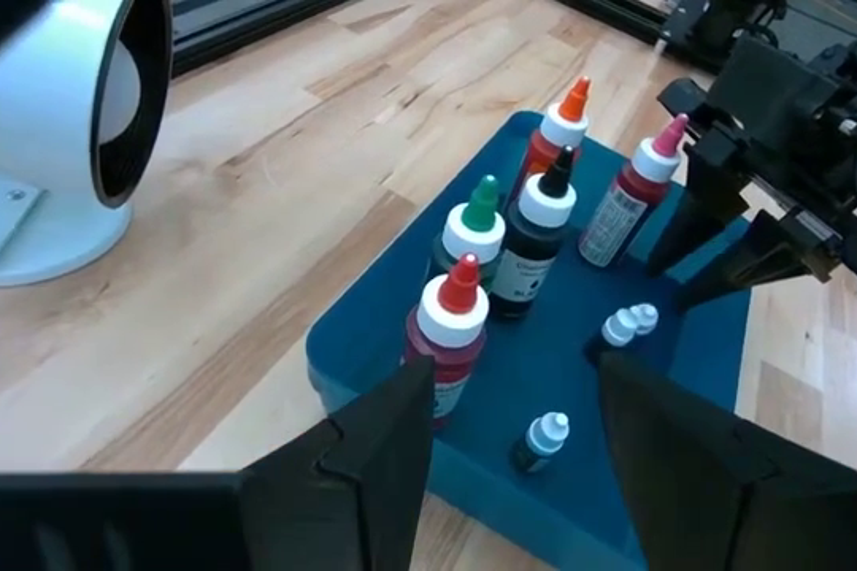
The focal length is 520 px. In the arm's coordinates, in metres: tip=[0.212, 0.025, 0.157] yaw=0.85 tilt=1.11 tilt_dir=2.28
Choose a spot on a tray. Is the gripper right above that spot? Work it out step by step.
Tray: at (691, 346)
Where the gripper would land: below the image
Gap right in the image ≈ 0.172 m
Gap up in the image ≈ 0.139 m
Image right, in the arm's axes = (cos(yaw), sin(yaw)) = (cos(0.85), sin(0.85)) = (0.660, 0.751)
Image up, in the arm's axes = (-sin(yaw), cos(yaw)) = (-0.751, 0.660)
Move = gap right × image right + gap up × image up = 0.172 × (0.660, 0.751) + 0.139 × (-0.751, 0.660) = (0.009, 0.221) m
Target = tip + move = (0.212, 0.025) + (0.009, 0.221) = (0.221, 0.246) m
Length of the move = √(0.009² + 0.221²) = 0.221 m
Lined up (within 0.02 m)? 0.221 ≥ 0.02, so no
